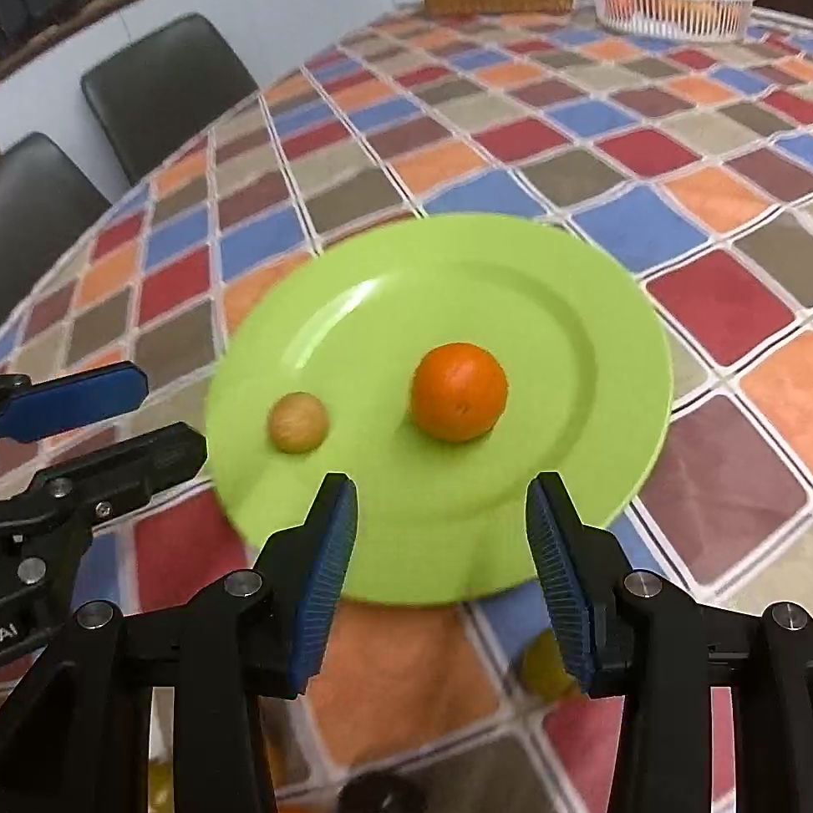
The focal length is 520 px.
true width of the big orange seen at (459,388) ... 3.9 cm
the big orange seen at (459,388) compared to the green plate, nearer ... the big orange
